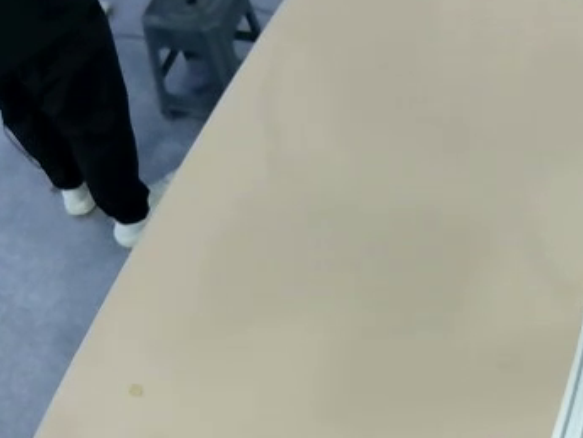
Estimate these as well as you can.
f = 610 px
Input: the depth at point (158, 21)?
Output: 175.7 cm.
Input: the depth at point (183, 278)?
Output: 80.5 cm.
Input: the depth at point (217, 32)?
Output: 172.5 cm.
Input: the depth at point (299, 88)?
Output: 94.6 cm.
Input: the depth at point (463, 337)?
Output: 72.7 cm.
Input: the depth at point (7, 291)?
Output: 185.6 cm.
